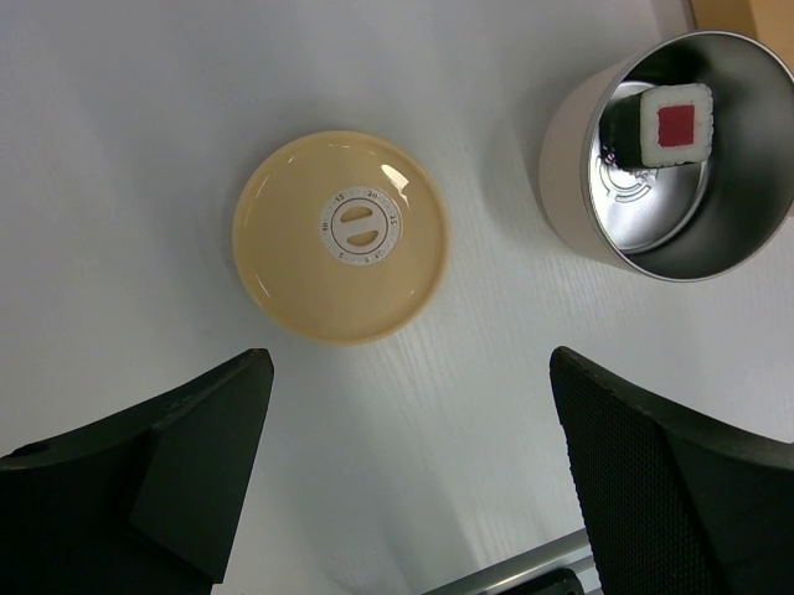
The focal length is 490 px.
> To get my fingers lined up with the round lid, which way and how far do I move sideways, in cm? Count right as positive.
-3.5
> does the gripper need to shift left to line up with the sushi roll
no
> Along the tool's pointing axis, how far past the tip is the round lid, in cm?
11.0
